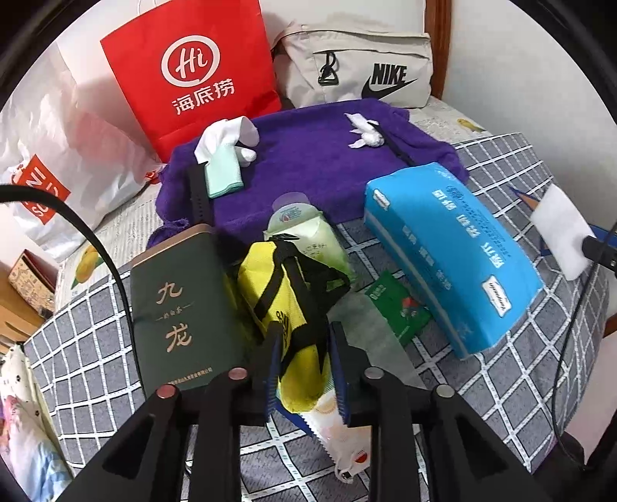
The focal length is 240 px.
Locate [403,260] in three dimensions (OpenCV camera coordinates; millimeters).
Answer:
(82, -7, 183)

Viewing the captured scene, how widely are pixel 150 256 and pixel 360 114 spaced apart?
34.5cm

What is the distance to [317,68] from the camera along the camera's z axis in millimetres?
276

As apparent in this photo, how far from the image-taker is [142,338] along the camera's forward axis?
0.12 meters

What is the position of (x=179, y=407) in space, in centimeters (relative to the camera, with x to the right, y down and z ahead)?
(-4.2, 4.7, 6.2)

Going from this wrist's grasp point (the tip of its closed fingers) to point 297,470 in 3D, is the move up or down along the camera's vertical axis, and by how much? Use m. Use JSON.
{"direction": "down", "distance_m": 0.110}

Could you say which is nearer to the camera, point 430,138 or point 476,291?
point 476,291

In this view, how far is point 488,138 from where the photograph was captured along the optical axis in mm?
272

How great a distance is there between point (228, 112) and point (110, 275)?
287 mm

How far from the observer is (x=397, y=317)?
175mm

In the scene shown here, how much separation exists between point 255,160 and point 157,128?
0.18m

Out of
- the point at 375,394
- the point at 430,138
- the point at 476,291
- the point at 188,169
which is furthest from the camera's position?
the point at 188,169

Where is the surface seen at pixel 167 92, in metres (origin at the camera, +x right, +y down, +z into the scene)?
(-0.201, -0.258, 0.230)

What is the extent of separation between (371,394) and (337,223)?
0.18m

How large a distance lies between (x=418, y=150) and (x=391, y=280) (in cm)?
19.4

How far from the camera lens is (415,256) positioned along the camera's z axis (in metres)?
0.16

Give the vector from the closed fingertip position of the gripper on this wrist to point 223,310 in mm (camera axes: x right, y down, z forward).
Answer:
(-47, -10, 1)

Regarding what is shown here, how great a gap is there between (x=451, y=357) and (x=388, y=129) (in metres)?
0.31

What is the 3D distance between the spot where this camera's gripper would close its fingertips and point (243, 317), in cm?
3.9

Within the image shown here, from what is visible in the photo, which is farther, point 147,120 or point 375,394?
point 147,120

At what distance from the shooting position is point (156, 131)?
27.8 cm

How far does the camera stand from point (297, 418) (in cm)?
14.6

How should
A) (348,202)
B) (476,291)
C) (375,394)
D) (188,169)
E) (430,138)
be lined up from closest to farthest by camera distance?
(375,394)
(476,291)
(348,202)
(430,138)
(188,169)

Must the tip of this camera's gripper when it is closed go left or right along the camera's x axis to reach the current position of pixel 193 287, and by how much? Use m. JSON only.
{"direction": "left", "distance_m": 0.070}

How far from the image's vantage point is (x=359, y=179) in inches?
9.89

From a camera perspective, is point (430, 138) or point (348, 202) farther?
point (430, 138)

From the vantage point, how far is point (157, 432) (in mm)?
46
